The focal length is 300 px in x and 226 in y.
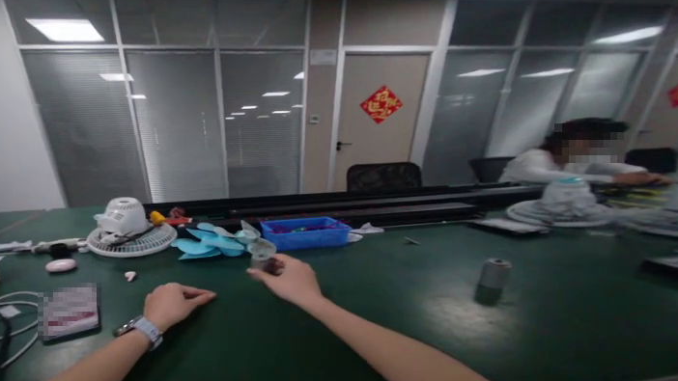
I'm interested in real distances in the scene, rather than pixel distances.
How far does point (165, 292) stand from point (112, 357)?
143 millimetres

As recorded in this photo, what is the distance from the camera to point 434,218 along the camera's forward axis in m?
1.045

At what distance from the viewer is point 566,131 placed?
2.197 m

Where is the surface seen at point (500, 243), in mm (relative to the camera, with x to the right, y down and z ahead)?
(378, 187, 926)

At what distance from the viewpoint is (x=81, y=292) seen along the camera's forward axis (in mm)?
390

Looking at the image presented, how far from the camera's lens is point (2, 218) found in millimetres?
792

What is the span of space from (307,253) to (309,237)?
0.053m

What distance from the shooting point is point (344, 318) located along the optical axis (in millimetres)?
361

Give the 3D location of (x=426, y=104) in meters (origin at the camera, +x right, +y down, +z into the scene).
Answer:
(0.819, -1.176, 3.946)

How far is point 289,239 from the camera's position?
71.3 cm

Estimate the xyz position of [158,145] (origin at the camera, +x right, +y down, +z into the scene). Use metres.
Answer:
(-1.930, -0.710, 3.027)

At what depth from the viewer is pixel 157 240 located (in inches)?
24.38

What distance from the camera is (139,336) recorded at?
268 mm

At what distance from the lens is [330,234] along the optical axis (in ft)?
2.487

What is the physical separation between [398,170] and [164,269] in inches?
61.43
